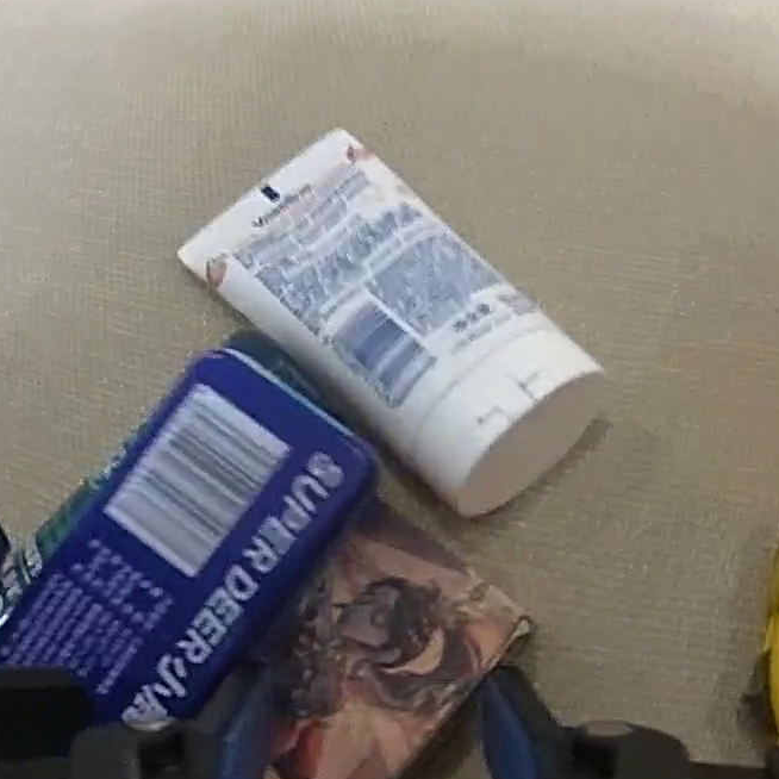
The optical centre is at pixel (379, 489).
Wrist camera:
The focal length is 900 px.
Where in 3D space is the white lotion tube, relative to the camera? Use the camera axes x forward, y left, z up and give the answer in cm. (18.1, -0.4, 3.2)
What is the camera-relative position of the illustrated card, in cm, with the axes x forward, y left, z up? (14.7, 0.1, -2.7)
